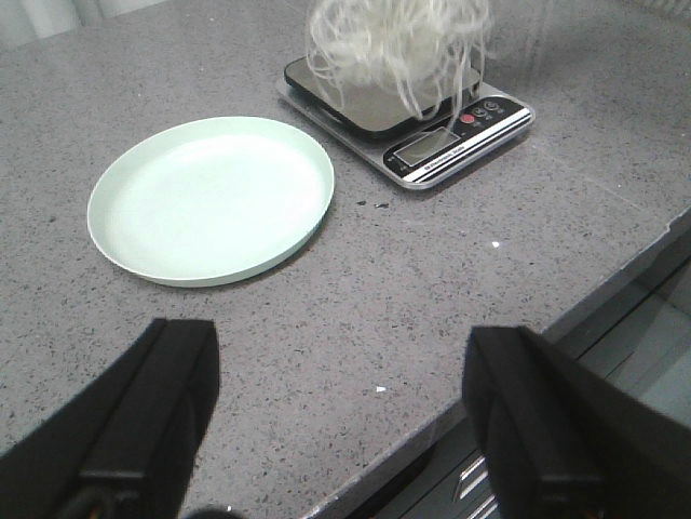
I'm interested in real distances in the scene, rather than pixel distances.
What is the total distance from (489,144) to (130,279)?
289 mm

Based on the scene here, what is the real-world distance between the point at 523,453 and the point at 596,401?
13 millimetres

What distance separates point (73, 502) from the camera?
67mm

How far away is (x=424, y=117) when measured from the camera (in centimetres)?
43.5

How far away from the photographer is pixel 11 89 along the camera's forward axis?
571 millimetres

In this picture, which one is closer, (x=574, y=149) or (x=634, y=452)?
(x=634, y=452)

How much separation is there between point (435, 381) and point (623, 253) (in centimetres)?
16.5

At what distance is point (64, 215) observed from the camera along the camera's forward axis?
1.385 feet

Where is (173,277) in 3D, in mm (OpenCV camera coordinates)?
(-117, 28, 360)

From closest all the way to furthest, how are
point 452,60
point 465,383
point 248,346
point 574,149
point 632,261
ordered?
point 465,383
point 248,346
point 632,261
point 452,60
point 574,149

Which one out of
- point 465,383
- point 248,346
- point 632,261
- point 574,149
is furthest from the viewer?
point 574,149

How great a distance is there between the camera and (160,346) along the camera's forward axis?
9.7 cm

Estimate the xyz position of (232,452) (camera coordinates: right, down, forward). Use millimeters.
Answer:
(-60, 115, 283)

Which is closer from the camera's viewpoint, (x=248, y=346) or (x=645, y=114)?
(x=248, y=346)

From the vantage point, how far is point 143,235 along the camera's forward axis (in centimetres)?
39.5

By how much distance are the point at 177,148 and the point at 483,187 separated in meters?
0.259

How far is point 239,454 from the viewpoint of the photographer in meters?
0.282

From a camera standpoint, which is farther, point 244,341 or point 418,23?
point 418,23

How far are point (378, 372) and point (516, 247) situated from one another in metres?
0.138

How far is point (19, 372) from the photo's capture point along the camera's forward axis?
0.325 meters

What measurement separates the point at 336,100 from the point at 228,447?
28.5cm

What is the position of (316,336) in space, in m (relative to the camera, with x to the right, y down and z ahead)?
(-0.018, 0.063, 0.330)

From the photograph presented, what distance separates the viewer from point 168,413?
0.081 metres
